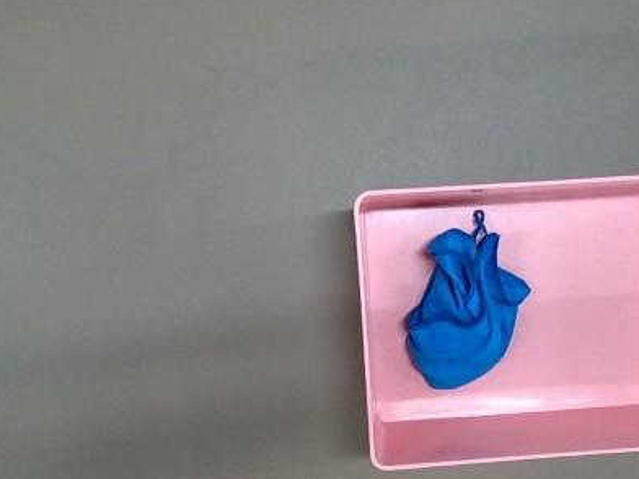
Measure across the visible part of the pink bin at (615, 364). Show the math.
True size ~ 25.4 cm
Edge pixels: (544, 183), (560, 455)
Size in the image = sqrt((560 - 544)**2 + (455 - 183)**2) = 272 px
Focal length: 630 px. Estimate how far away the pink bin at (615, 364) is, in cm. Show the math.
Distance = focal length * true size / size in the image = 630 * 25.4 / 272 = 58.8 cm
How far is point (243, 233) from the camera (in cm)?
61.3
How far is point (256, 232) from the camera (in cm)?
61.3
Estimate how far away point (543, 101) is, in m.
0.600
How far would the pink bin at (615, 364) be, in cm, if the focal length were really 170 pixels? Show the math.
Distance = focal length * true size / size in the image = 170 * 25.4 / 272 = 15.9 cm
